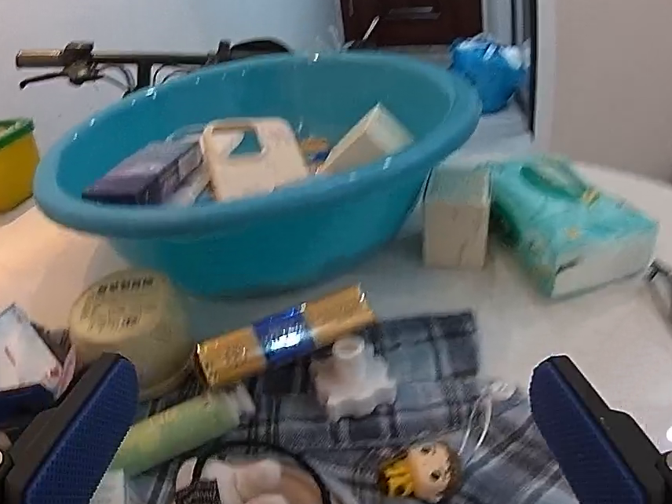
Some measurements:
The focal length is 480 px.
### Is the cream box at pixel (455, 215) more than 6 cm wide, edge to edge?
Nope

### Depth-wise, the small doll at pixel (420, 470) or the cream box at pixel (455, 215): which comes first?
The small doll

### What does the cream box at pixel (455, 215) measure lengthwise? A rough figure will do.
7 cm

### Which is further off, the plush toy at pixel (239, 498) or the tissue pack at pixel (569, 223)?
The tissue pack

